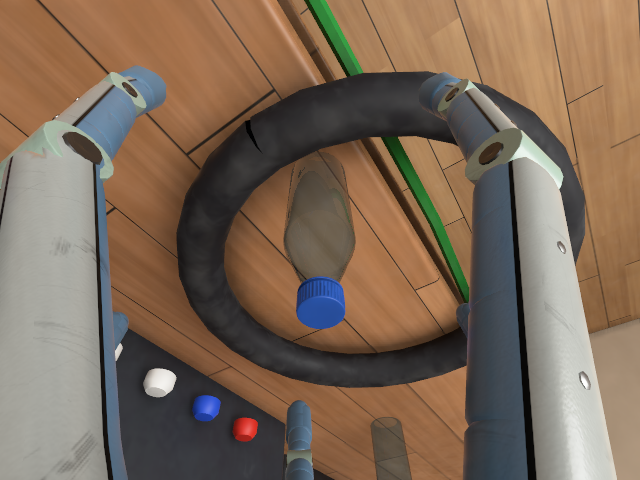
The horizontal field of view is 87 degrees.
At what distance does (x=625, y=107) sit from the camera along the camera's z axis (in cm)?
114.4

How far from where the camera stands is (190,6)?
0.919 feet

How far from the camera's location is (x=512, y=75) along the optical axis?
1078 mm

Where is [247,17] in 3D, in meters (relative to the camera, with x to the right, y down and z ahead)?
(-0.062, -0.189, 0.285)

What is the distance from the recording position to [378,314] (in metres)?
0.528

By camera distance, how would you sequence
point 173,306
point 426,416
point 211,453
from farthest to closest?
point 426,416 > point 211,453 > point 173,306

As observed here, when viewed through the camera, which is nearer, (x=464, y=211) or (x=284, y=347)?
(x=284, y=347)

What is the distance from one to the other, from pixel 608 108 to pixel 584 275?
849 mm

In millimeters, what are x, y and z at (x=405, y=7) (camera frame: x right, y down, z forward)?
(245, -666, 963)

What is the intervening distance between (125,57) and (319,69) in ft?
0.601

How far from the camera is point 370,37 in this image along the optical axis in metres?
1.008

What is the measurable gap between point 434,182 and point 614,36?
2.165ft

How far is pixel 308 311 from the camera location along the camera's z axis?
21.5 centimetres

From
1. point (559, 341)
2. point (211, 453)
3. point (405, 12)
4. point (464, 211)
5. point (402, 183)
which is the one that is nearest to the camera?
point (559, 341)

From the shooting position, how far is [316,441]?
821 millimetres

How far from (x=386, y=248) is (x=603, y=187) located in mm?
1386

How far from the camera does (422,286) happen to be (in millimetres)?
490

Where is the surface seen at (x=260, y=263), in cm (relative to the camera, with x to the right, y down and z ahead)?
(-8.1, 3.2, 45.8)

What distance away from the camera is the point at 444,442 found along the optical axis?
83.3 cm

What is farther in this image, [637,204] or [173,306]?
[637,204]

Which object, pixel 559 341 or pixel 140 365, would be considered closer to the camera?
pixel 559 341

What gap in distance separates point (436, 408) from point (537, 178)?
2.585ft

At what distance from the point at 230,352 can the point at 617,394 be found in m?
2.060
